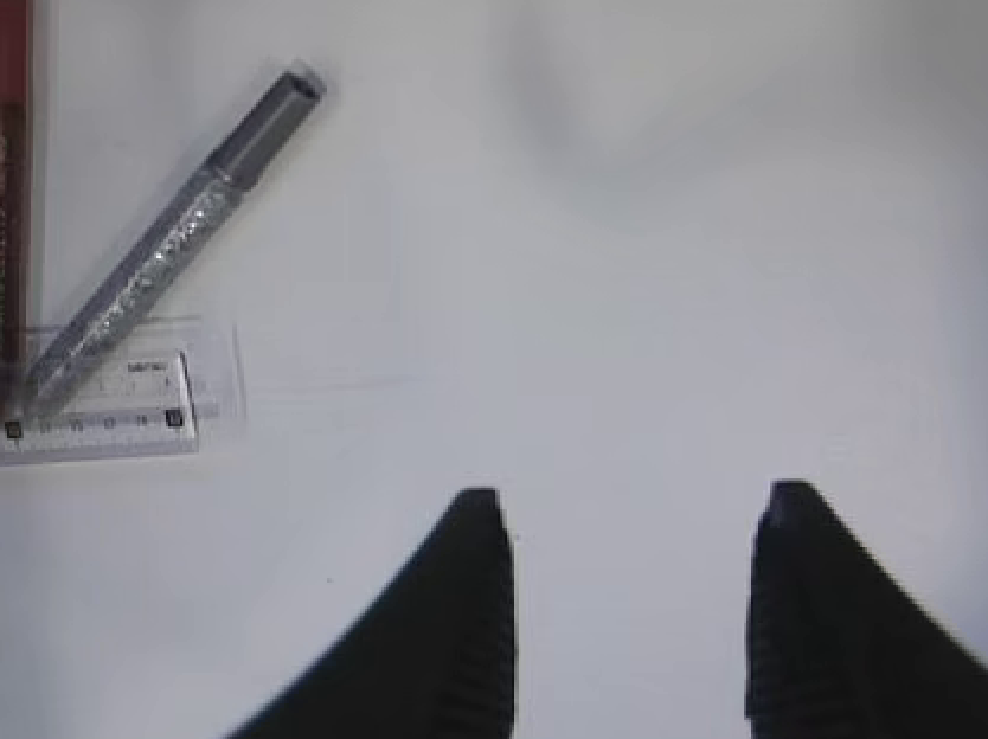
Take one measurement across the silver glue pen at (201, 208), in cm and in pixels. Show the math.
Real size: about 12.9 cm
Endpoints: (27, 413), (314, 76)
Size in pixels = sqrt((314 - 27)^2 + (413 - 76)^2) = 443 px
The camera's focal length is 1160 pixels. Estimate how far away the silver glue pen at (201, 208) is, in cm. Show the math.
Distance from the camera = focal length * real size / size in pixels = 1160 * 12.9 / 443 = 33.8 cm
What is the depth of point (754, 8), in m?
0.295
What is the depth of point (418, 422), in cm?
32.8
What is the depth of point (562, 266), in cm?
31.4
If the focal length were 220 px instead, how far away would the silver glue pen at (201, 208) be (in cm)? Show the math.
Distance from the camera = focal length * real size / size in pixels = 220 * 12.9 / 443 = 6.4 cm
